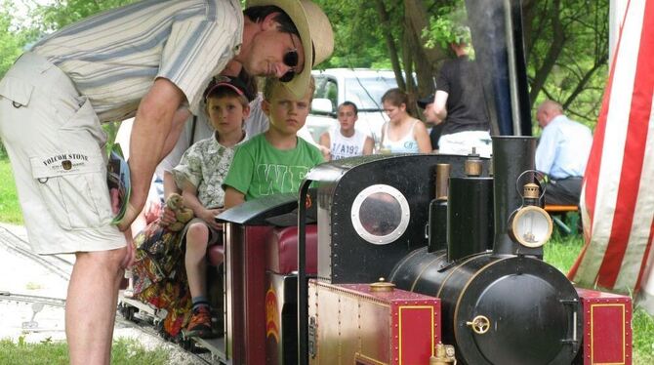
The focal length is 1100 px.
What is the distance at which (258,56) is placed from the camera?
4320 mm

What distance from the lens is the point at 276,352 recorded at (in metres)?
4.65

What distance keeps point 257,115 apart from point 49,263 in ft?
17.3

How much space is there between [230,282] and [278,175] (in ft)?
2.19

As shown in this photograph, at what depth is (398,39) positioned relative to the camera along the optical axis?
13234 millimetres

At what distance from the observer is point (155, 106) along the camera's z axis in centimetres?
389

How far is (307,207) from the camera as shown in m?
4.48

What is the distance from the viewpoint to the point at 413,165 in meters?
4.06

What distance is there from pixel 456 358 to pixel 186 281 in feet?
9.26

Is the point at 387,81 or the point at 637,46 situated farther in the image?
the point at 387,81

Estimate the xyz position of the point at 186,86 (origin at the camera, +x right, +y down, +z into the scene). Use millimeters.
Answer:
(-498, -342, 3902)

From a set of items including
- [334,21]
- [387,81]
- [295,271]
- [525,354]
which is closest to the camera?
[525,354]

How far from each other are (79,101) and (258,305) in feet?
4.27

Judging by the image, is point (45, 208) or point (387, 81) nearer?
point (45, 208)

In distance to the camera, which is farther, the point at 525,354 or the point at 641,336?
the point at 641,336

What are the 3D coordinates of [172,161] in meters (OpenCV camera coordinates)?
(-0.95, -0.13, 6.76)

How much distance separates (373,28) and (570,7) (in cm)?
273

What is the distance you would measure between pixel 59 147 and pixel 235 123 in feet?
7.44

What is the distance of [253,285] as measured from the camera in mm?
4820

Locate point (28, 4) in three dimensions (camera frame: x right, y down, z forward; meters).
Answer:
(-3.52, -2.10, 12.95)

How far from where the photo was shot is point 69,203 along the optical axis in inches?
154

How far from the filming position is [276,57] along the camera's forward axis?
4.36 metres

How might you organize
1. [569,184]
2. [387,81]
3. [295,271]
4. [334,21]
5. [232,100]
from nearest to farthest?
1. [295,271]
2. [232,100]
3. [569,184]
4. [334,21]
5. [387,81]
